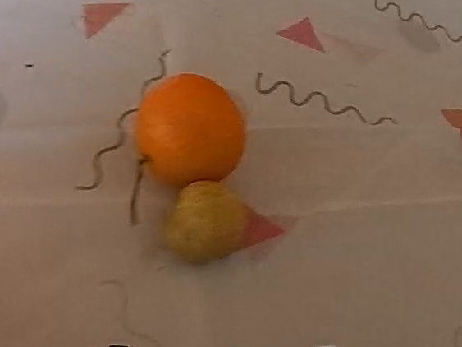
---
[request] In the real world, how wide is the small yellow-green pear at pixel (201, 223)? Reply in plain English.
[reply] The small yellow-green pear at pixel (201, 223): about 2.7 cm.
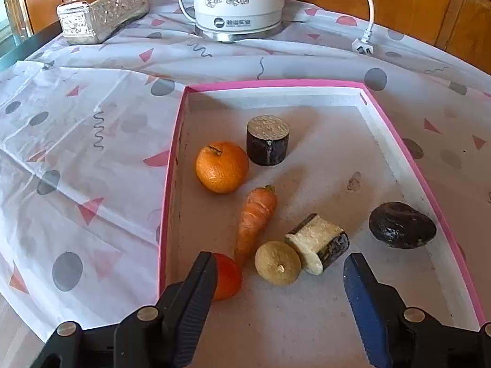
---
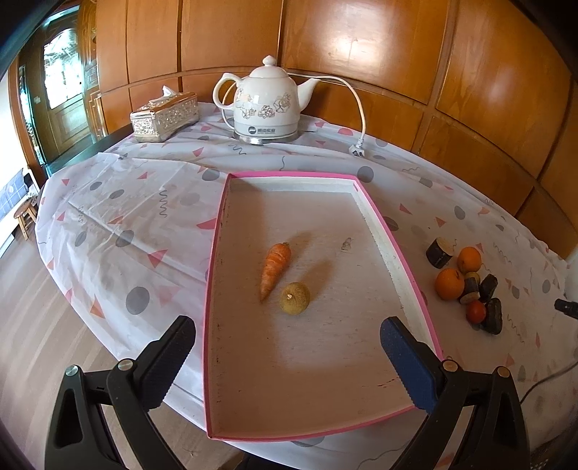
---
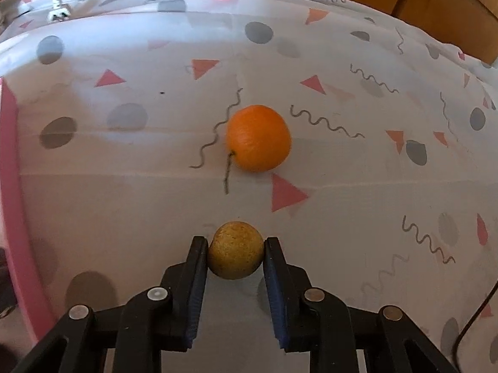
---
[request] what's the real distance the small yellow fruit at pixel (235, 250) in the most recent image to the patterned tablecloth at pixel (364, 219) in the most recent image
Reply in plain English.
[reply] About 10.7 cm.
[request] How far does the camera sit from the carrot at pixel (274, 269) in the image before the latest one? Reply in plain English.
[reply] I'd estimate 20.6 cm.
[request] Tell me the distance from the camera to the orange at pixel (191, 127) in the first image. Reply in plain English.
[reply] 16.5 cm.
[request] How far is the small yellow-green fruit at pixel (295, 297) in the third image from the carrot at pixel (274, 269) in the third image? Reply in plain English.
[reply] 3.7 cm
